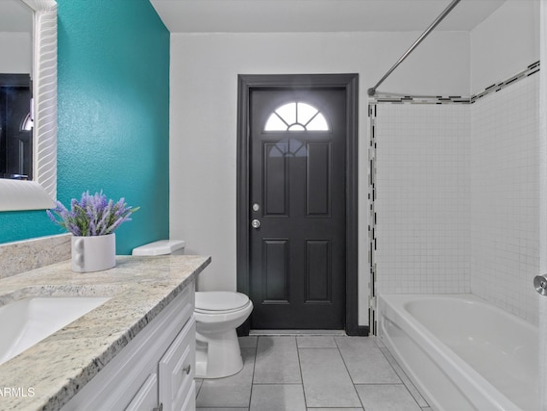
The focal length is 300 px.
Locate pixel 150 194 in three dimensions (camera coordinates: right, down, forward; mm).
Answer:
(-839, -72, 2055)

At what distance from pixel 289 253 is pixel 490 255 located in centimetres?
144

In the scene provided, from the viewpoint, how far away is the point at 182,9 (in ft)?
6.88

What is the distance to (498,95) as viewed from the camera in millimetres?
2040

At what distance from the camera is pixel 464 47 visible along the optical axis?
2.35 m

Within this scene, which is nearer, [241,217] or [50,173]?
[50,173]

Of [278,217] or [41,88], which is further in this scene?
[278,217]

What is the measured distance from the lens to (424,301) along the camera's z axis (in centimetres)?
220

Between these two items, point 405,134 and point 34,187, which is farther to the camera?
point 405,134

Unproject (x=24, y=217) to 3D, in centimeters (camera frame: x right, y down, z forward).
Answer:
(-86, 4, 104)

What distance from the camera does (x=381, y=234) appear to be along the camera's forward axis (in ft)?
7.70

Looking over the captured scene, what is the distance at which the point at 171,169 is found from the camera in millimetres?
2397

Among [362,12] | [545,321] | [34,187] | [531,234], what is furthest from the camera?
[362,12]

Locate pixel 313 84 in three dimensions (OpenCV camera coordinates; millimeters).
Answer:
(318, -952, 2372)

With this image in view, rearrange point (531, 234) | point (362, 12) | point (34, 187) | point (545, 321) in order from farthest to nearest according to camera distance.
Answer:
point (362, 12)
point (531, 234)
point (34, 187)
point (545, 321)

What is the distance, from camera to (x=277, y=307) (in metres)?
2.46

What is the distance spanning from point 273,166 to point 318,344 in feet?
4.58

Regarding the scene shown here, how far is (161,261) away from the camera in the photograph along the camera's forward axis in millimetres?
1173

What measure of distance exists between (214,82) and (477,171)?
6.94 feet

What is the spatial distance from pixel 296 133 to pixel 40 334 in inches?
81.7

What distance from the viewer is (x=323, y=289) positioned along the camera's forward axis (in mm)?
2463

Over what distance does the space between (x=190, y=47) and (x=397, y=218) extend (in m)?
2.10

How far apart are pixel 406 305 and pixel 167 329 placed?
1.82m
